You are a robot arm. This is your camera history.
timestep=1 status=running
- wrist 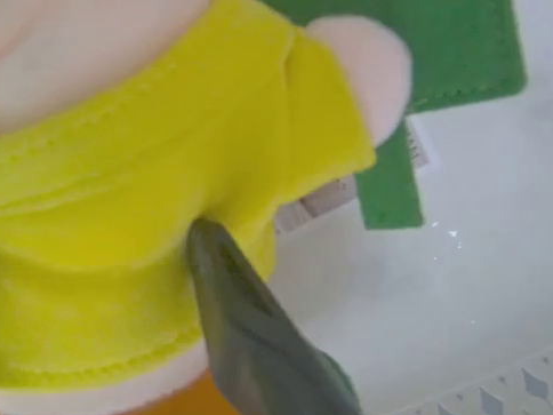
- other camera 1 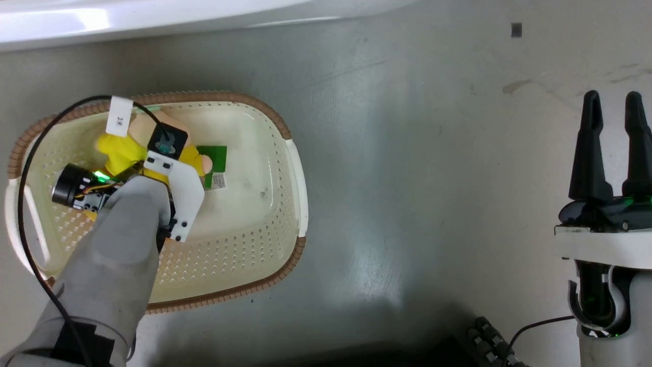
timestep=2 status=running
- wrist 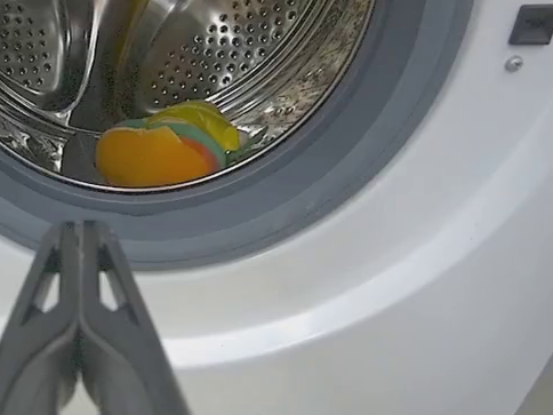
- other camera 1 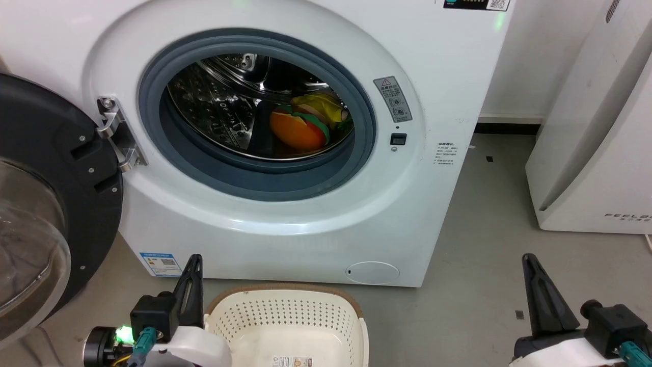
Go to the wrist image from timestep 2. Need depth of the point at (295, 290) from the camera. Around 43.4 centimetres.
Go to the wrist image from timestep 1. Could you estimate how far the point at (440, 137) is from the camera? Around 16.8 centimetres.
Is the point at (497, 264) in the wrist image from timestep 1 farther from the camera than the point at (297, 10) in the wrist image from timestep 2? No.
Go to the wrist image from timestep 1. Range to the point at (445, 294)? Around 19.1 centimetres.
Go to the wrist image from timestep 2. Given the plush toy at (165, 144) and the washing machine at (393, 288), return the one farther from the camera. The plush toy.
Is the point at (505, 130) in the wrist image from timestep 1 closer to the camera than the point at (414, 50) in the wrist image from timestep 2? Yes.
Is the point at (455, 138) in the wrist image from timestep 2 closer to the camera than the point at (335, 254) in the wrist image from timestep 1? No.
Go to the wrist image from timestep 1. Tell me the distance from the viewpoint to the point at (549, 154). Around 17.4 centimetres.
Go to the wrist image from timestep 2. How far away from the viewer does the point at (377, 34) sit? Around 37.9 centimetres.
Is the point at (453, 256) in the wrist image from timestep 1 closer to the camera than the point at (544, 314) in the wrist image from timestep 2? Yes.
